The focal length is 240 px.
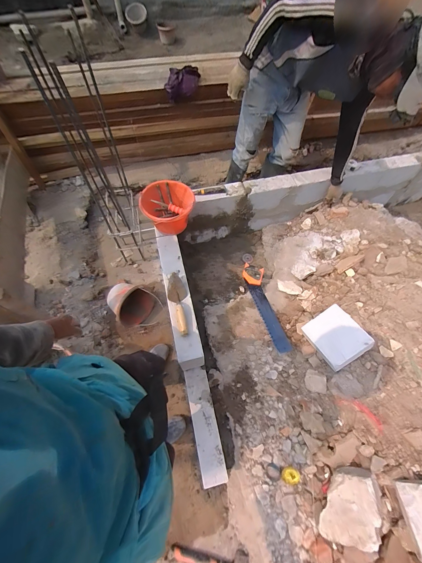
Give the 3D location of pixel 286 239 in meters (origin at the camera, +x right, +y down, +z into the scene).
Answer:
(0.440, -0.242, 1.401)

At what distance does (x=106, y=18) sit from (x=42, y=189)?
4.568 ft

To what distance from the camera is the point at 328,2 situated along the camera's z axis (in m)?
0.735

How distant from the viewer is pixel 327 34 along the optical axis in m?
0.769

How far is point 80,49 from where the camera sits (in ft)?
5.711

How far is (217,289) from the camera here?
1.440 meters

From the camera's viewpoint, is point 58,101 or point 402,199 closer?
point 58,101

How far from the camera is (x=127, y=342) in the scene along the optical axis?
1244 mm

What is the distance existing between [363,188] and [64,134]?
169.7 centimetres

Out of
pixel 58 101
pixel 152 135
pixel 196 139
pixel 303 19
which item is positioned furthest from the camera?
pixel 196 139

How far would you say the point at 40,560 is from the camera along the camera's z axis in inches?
6.36

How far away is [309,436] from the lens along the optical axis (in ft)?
3.047

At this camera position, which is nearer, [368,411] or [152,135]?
[368,411]

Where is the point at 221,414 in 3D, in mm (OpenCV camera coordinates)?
(45, 576, 1045)

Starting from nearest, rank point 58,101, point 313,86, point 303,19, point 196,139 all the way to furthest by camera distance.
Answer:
point 303,19 → point 313,86 → point 58,101 → point 196,139

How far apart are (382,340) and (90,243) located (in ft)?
5.071

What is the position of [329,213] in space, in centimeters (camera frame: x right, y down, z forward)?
(66.7, -38.1, 135.4)

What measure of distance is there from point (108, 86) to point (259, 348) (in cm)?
146.7

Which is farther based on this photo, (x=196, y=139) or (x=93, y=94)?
(x=196, y=139)

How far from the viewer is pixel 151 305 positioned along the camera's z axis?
1.320m

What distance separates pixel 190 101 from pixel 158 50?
114.4 centimetres

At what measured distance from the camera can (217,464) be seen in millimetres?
889

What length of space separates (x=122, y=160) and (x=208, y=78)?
72.4 cm
